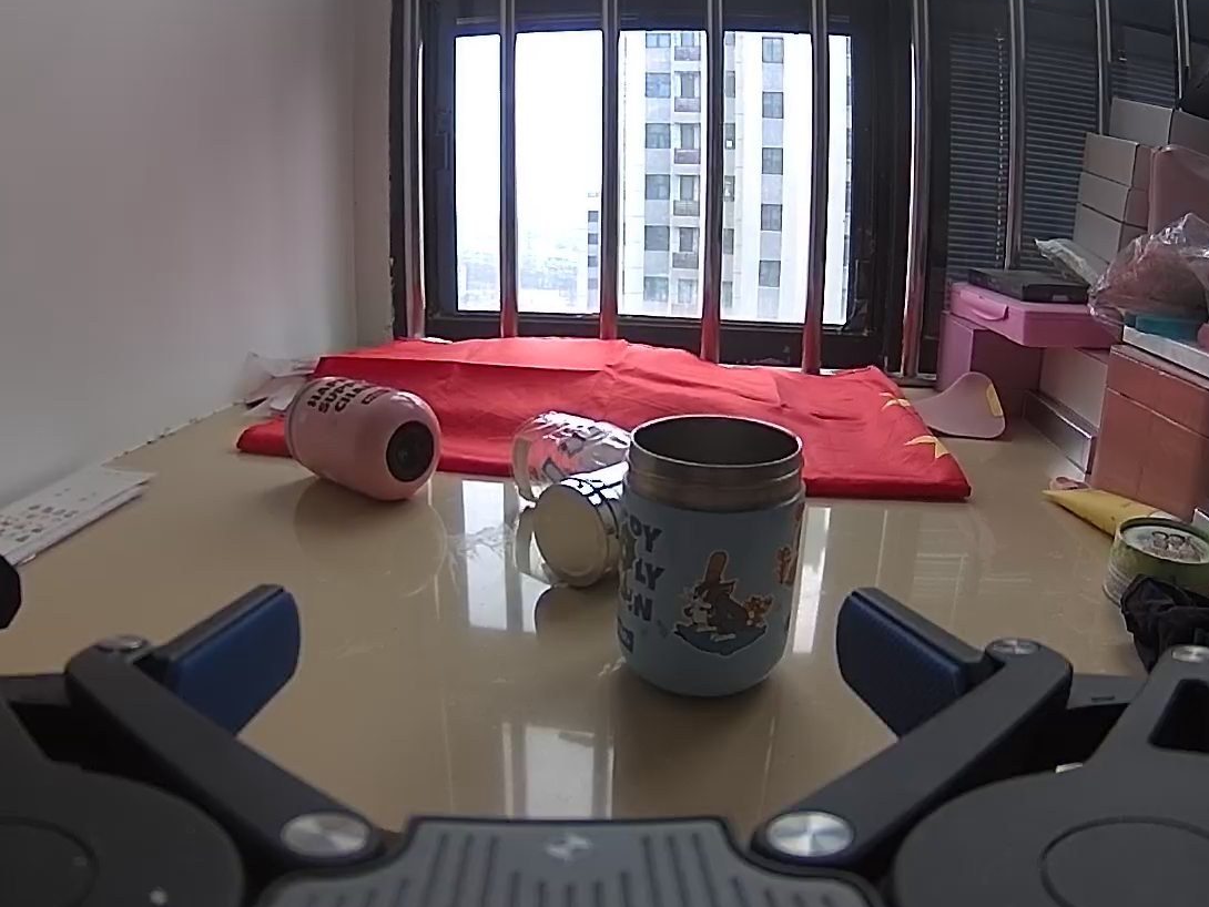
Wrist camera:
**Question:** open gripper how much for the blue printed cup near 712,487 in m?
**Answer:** 0.08 meters.

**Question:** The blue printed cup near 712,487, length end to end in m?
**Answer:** 0.13 meters.

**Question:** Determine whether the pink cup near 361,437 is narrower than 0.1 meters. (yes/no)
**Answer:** Yes.

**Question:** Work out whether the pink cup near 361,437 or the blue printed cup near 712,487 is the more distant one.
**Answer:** The pink cup.

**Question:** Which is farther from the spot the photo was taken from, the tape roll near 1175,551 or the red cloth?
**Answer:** The red cloth.

